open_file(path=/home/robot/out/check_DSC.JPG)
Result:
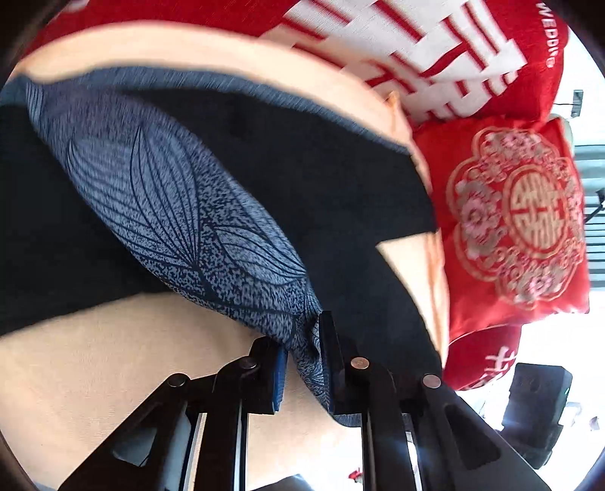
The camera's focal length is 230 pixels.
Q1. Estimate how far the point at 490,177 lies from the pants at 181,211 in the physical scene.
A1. 394 mm.

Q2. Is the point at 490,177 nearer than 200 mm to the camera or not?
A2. No.

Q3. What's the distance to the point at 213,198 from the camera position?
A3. 85 mm.

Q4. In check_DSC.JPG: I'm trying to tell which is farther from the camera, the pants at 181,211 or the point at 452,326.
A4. The point at 452,326.

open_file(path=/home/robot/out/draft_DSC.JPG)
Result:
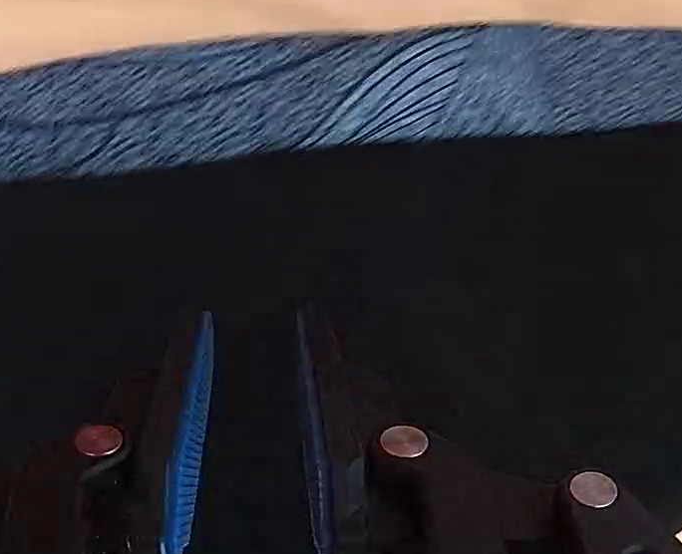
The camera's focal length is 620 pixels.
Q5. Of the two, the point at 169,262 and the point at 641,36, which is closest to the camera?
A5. The point at 169,262.

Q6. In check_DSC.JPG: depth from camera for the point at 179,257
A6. 82 mm.

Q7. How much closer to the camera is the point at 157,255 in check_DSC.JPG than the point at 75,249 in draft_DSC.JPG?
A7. 57 mm.

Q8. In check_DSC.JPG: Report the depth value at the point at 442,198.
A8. 315 mm.

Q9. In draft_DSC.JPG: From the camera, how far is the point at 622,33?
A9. 176 mm.

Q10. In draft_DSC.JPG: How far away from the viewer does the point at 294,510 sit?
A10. 125 mm.

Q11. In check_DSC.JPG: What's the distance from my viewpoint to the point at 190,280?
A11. 85 mm.

